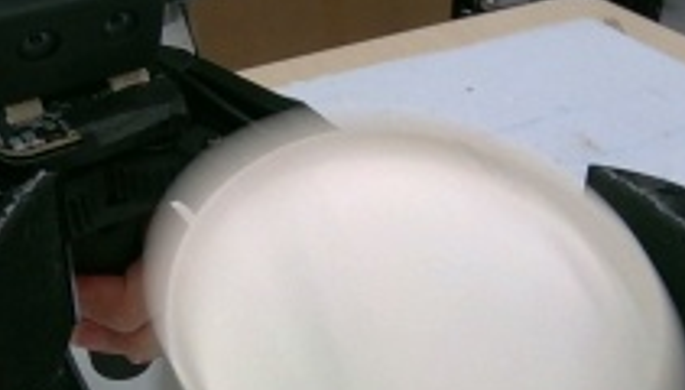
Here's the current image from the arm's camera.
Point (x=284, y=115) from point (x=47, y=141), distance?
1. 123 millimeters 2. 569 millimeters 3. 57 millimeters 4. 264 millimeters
3

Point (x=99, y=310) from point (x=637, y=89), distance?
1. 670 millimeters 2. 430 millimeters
2

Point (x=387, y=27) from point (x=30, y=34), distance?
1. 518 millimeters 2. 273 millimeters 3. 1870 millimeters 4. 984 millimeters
3

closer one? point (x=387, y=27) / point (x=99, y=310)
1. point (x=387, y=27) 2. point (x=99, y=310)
2

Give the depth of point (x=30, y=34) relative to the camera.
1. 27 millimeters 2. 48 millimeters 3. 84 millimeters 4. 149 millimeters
4

